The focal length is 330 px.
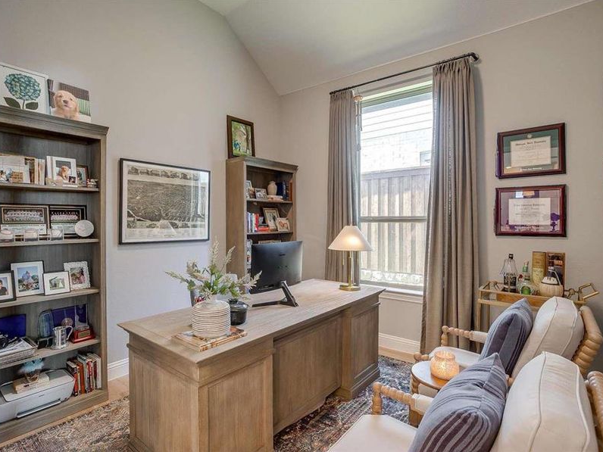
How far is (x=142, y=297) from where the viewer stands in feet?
9.92

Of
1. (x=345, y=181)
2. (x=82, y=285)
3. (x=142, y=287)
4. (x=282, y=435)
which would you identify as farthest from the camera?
(x=345, y=181)

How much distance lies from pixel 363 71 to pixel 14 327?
401 cm

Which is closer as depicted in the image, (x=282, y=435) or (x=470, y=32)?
(x=282, y=435)

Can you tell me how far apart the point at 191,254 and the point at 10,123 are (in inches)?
72.5

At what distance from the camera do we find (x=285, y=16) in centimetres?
349

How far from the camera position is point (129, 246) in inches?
116

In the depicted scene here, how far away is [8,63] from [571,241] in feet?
14.5

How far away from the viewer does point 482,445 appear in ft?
2.70

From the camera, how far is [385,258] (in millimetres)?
3734

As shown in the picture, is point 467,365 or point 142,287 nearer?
point 467,365

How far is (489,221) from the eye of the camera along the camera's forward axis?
119 inches

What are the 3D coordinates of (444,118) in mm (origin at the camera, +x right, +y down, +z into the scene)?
(1347, -1018, 3114)

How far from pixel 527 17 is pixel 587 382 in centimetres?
303

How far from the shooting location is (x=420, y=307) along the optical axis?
3413 mm

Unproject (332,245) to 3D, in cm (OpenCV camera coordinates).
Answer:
(26, 16, 272)

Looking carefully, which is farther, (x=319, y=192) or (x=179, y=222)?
(x=319, y=192)

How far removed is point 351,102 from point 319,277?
214cm

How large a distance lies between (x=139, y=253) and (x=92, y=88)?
1.46 metres

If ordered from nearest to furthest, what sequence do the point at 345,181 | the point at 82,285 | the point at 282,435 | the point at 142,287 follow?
1. the point at 282,435
2. the point at 82,285
3. the point at 142,287
4. the point at 345,181

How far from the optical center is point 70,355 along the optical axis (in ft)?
8.46

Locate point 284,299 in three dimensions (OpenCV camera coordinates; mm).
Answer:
(-129, 546, 2426)

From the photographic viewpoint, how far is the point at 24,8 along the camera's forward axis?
91.2 inches
